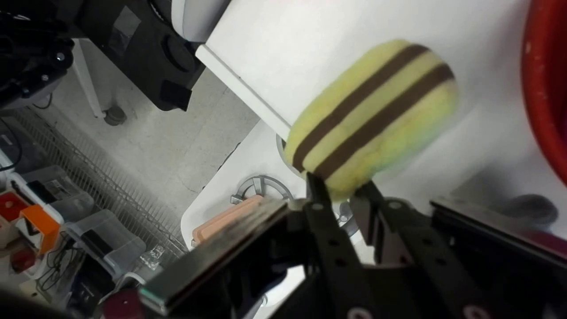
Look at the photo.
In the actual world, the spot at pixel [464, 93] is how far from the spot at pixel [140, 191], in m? Roughly 1.42m.
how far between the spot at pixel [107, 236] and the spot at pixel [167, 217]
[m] Roughly 0.24m.
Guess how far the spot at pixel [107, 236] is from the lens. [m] Roughly 1.20m.
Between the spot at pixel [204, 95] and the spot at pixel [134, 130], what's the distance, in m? Roughly 0.37m.
